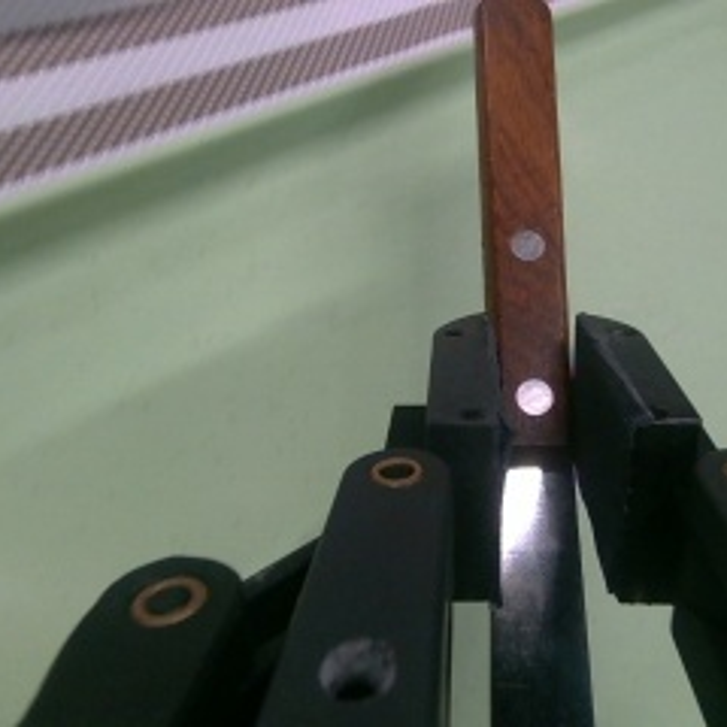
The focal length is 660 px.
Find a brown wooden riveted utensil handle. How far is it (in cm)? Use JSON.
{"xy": [522, 174], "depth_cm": 10.8}
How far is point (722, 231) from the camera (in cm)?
20.4
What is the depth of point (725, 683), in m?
0.067
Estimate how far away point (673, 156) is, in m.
0.210
